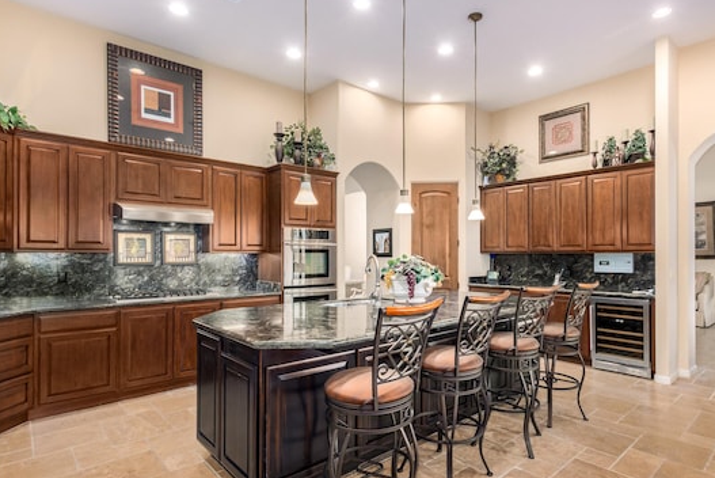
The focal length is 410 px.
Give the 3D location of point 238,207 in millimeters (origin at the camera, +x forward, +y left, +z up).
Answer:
(4963, 1397, 371)

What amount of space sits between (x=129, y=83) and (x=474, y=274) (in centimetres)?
500

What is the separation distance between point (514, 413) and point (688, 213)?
3137mm

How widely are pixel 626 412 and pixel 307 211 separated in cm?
386

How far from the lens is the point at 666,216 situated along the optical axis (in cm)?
421

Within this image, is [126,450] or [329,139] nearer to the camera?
[126,450]

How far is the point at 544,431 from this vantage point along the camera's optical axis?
3108mm

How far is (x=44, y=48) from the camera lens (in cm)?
410

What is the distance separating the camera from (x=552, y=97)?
19.3 feet

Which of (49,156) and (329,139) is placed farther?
(329,139)

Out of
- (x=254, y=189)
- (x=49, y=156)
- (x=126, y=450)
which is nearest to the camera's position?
(x=126, y=450)

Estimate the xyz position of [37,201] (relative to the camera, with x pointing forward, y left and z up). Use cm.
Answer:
(381, 281, 32)

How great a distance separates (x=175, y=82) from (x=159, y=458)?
388 centimetres

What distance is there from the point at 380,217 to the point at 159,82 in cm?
342

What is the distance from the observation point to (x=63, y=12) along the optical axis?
4.10 meters

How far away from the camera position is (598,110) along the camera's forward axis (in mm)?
5351

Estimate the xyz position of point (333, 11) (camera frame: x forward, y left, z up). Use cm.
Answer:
(396, 22, 214)

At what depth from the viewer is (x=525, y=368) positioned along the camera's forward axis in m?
2.87

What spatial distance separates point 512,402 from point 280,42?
170 inches

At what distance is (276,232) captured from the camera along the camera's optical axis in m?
5.01

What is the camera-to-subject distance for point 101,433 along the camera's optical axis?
10.6 ft

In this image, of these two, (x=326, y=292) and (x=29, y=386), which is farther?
(x=326, y=292)

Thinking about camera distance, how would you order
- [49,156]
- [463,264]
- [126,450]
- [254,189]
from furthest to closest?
[463,264], [254,189], [49,156], [126,450]
